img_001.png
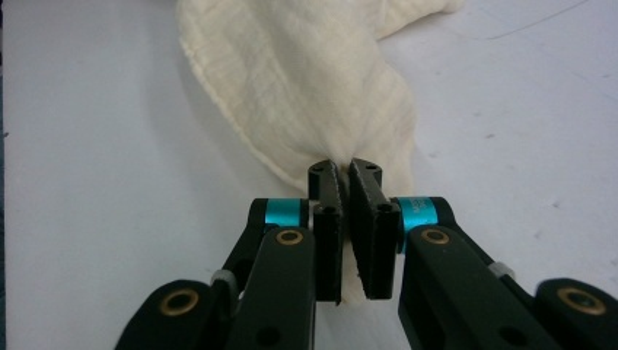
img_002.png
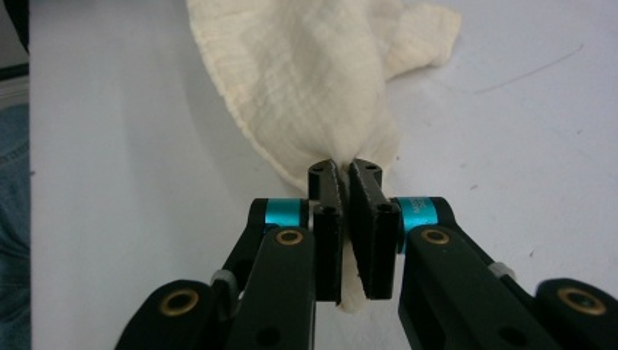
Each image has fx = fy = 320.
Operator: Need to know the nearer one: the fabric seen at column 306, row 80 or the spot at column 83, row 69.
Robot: The closer one is the fabric seen at column 306, row 80.
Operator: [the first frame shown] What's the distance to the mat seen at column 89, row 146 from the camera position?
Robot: Estimated at 6.5 inches.
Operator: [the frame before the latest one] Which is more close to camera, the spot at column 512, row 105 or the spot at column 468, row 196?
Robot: The spot at column 468, row 196 is closer.
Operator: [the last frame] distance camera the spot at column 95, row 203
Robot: Close to 6.8 inches.
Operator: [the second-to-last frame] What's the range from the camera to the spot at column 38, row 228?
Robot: Approximately 5.6 inches.
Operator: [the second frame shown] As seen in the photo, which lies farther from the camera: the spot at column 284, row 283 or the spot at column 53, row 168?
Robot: The spot at column 53, row 168, by depth.
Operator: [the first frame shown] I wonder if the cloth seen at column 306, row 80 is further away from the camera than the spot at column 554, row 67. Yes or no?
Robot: no
